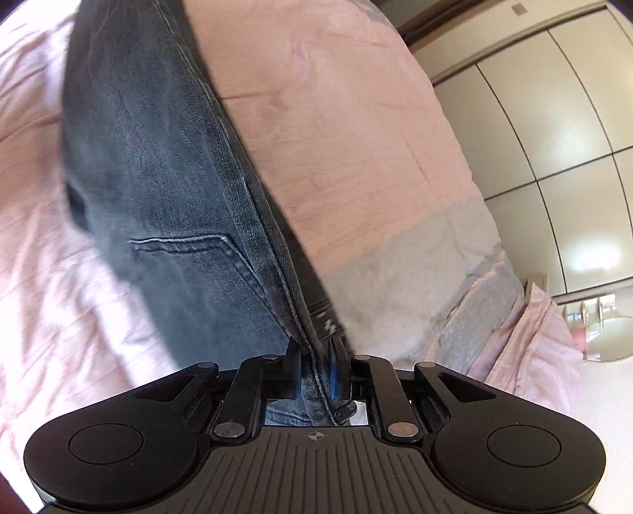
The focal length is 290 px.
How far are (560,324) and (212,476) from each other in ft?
3.73

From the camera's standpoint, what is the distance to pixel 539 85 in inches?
47.75

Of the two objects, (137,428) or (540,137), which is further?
(540,137)

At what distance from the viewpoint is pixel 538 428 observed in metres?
0.05

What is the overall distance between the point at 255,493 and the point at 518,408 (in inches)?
2.51

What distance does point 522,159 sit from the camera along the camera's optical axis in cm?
156.8

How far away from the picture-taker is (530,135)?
1.44 m

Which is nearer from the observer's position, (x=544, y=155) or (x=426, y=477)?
(x=426, y=477)

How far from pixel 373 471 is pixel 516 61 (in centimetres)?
225.8

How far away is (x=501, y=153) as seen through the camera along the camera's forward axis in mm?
1647

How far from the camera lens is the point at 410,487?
4.1 centimetres

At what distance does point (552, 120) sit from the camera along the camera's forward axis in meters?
1.28

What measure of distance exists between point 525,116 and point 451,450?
7.197ft

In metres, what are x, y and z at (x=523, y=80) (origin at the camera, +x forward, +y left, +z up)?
(1.274, -1.329, 1.276)

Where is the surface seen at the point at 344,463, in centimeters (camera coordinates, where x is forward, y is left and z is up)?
(4.8, -0.5, -3.6)

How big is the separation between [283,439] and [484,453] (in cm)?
4.2

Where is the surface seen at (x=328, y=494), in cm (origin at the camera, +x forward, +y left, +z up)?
(4.0, -0.1, -3.7)

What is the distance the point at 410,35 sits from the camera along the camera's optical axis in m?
1.56

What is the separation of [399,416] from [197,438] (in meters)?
0.05

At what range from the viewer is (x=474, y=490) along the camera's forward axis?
0.120 ft
